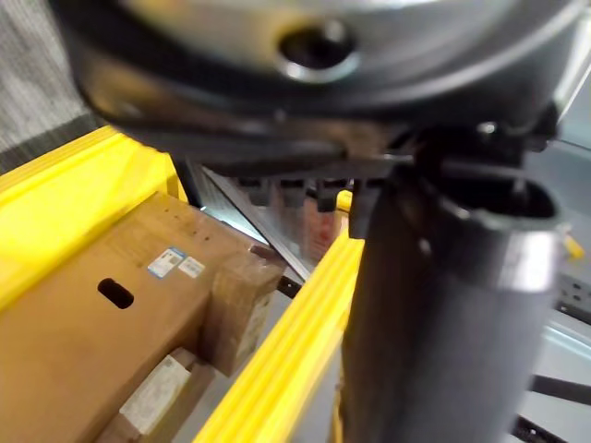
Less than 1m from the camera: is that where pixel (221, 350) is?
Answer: Yes
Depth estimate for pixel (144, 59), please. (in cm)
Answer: 3.9
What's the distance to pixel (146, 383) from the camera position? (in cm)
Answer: 43.2
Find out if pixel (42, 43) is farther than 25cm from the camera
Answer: Yes
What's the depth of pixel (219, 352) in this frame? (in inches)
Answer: 21.0
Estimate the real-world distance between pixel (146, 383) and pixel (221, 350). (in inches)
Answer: 5.2
